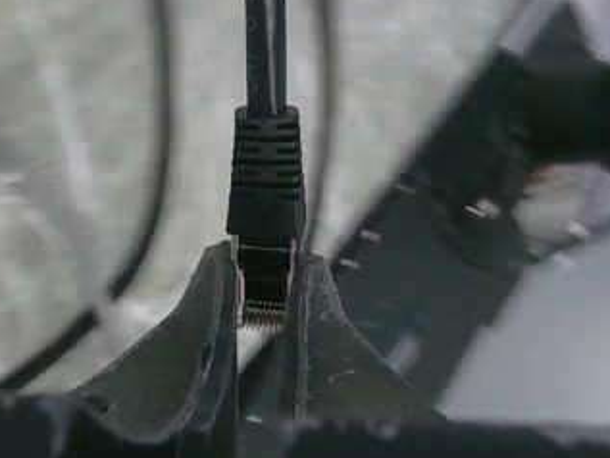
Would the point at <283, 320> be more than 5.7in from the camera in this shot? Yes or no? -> no
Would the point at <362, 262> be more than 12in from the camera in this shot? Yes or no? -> yes
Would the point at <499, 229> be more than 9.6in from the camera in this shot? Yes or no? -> yes
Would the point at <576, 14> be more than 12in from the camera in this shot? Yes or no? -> yes
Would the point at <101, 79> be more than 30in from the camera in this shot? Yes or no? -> no
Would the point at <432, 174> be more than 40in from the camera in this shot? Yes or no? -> no
